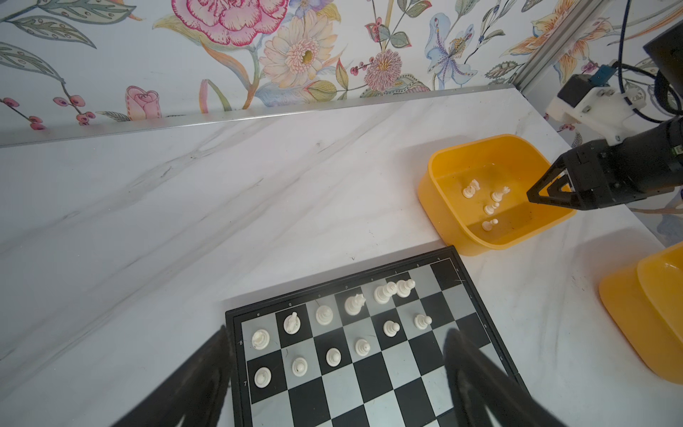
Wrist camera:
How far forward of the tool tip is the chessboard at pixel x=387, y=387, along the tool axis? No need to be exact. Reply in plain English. Looking down the gripper's axis, the fingertips are behind the chessboard at pixel x=387, y=387 by 0.09 m.
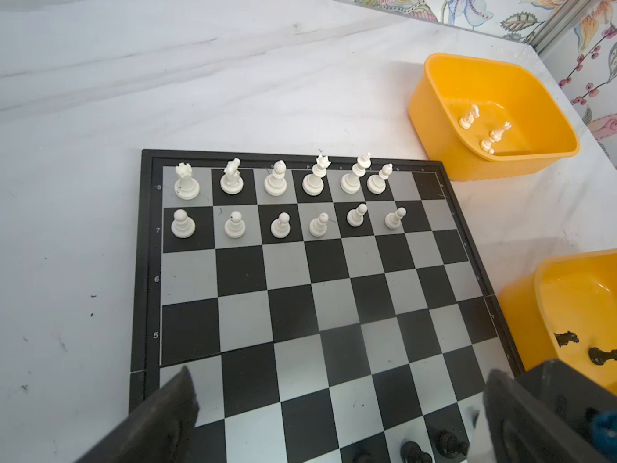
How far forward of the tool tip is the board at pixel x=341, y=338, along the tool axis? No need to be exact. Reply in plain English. Looking down the gripper's axis, the fingertips are behind the board at pixel x=341, y=338 by 0.11 m.
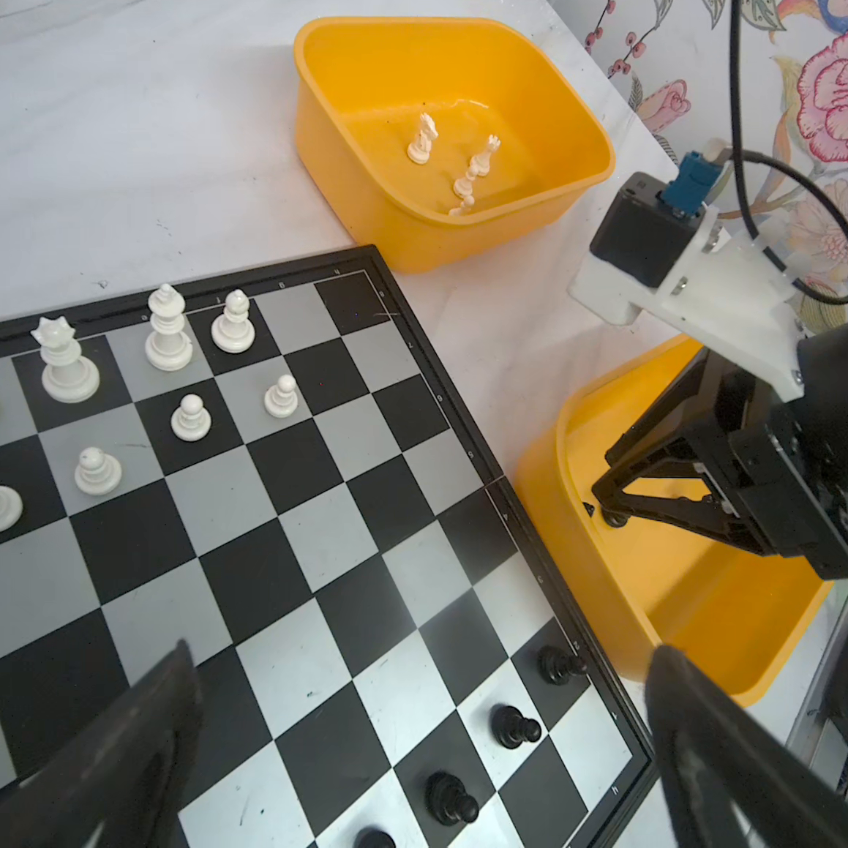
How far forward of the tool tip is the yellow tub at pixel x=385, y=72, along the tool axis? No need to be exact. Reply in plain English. Looking down the gripper's axis, the fingertips are behind the yellow tub at pixel x=385, y=72 by 0.38 m.
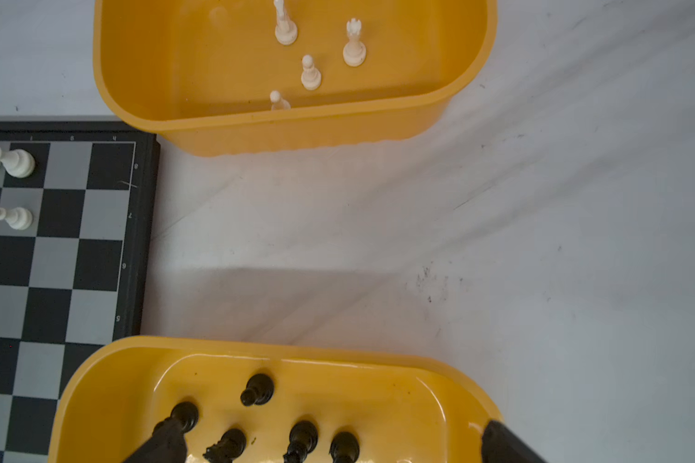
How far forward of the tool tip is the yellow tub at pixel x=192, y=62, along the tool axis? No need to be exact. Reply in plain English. Looking down the gripper's axis, the fingertips are behind the yellow tub at pixel x=192, y=62 by 0.24 m.
